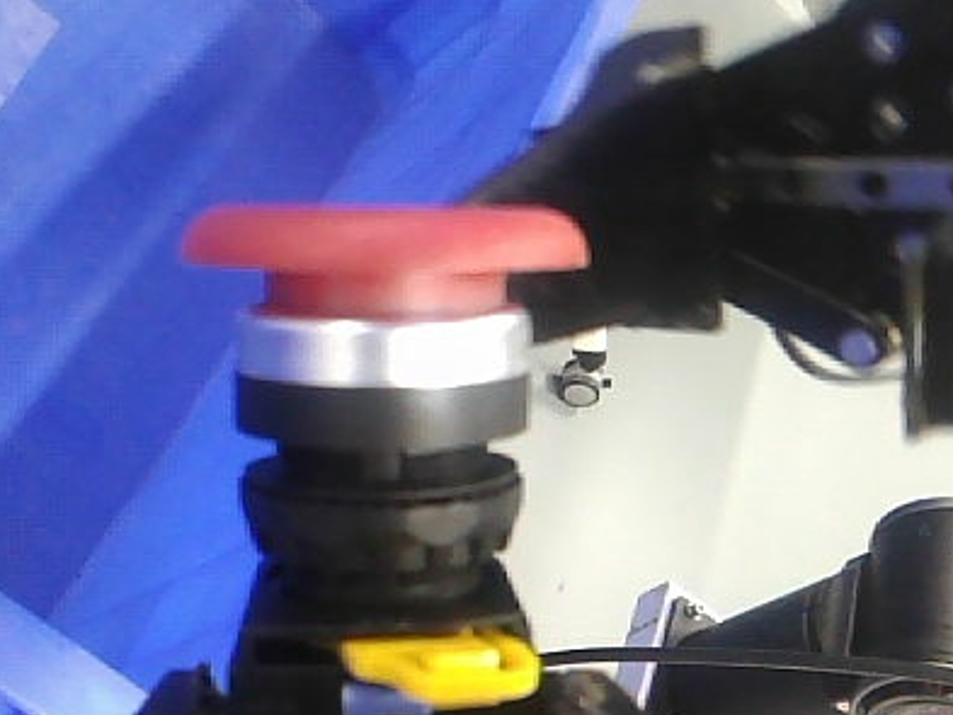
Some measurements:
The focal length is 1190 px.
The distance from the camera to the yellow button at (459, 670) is 11.3 centimeters.
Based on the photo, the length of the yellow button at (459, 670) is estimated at 1.8 centimeters.
